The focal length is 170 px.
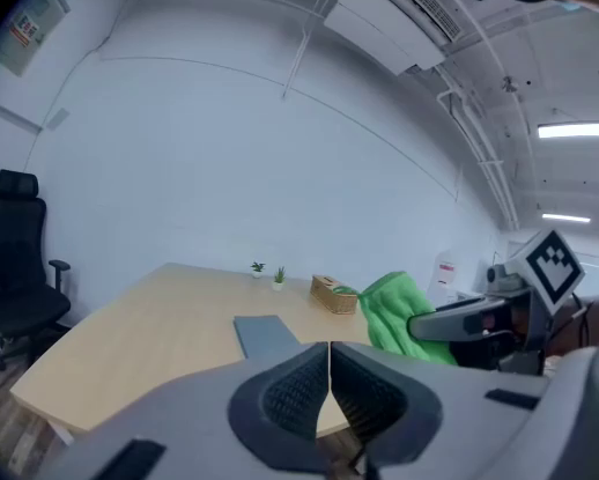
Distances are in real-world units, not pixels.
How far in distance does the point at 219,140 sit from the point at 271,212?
593 mm

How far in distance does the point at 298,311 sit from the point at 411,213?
5.280ft

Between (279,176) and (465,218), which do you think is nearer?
(279,176)

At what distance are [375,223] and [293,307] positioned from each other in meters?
1.111

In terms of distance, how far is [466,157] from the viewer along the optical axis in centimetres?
202.4

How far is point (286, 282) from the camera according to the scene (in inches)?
42.03

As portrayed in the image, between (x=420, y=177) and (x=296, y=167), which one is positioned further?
(x=420, y=177)

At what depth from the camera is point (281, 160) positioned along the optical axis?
117.8 centimetres

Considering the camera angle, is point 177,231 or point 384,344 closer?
point 384,344

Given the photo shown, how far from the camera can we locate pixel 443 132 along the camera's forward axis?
1774mm

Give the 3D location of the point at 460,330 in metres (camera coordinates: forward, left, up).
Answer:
(0.108, -0.148, -0.083)

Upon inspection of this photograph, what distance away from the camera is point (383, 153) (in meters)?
1.447

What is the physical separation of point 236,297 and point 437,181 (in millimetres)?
2459

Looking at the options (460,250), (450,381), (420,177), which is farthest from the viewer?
(460,250)

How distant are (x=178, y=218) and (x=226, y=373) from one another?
1.204 meters

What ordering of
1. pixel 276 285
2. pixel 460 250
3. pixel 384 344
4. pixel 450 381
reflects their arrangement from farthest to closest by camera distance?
1. pixel 460 250
2. pixel 276 285
3. pixel 384 344
4. pixel 450 381

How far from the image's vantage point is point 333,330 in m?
0.557

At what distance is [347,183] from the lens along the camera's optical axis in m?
1.344

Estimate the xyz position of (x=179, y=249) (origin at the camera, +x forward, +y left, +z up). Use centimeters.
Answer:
(101.3, 75.7, -4.8)

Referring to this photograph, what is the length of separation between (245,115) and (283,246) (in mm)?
965

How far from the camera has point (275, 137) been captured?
3.781ft

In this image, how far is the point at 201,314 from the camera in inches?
19.94

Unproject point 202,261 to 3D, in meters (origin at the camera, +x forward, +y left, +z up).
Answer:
(1.061, 0.621, -0.133)
